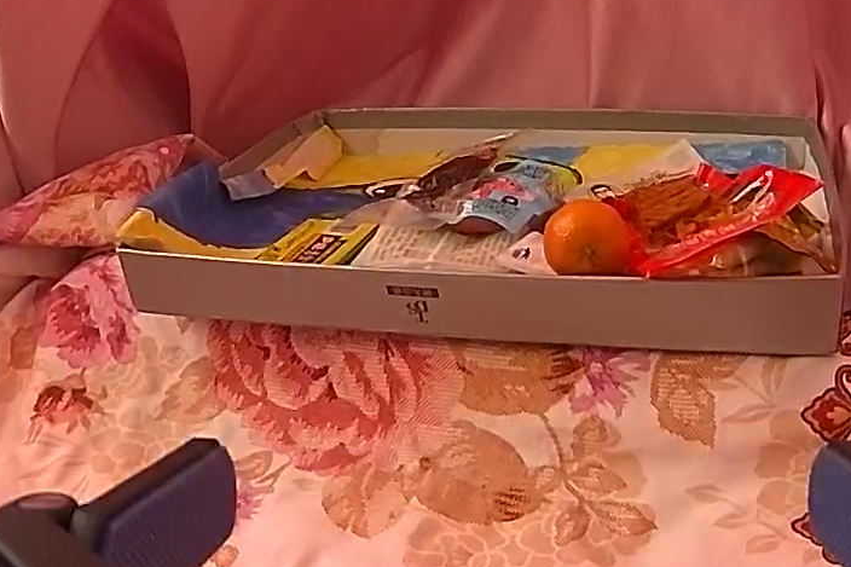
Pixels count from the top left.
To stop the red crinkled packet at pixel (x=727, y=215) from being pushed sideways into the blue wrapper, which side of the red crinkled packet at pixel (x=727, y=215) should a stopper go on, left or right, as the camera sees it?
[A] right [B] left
B
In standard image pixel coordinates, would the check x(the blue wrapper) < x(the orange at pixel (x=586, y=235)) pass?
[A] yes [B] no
A
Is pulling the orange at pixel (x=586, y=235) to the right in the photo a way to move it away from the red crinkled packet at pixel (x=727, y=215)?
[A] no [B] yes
A
